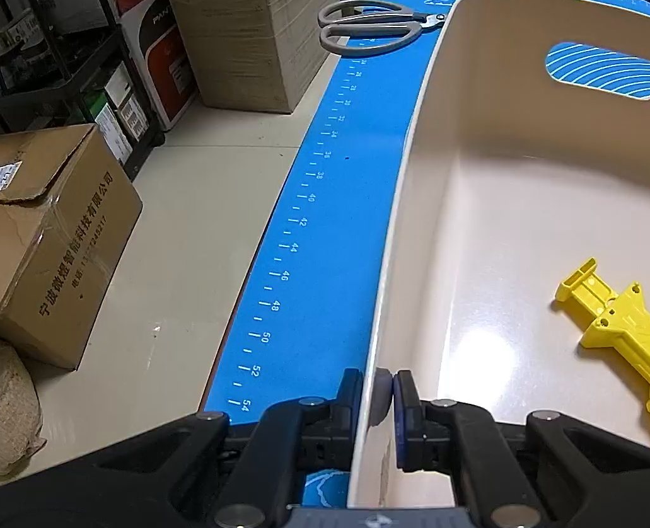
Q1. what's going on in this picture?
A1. a black gripper has its fingers on either side of the wall of a pale plastic bin, which has a yellow part inside it.

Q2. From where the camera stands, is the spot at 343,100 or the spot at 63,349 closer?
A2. The spot at 343,100 is the nearer one.

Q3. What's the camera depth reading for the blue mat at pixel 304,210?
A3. About 304 mm.

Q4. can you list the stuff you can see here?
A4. there's a pale bin, a yellow plastic piece, scissors, a blue mat with numbers, cardboard boxes, a black shelf and a black gripper.

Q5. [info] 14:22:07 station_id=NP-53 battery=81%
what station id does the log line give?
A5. the station id is NP-53.

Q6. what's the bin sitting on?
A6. a blue mat with ruler markings

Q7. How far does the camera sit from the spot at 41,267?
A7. 677 mm from the camera.

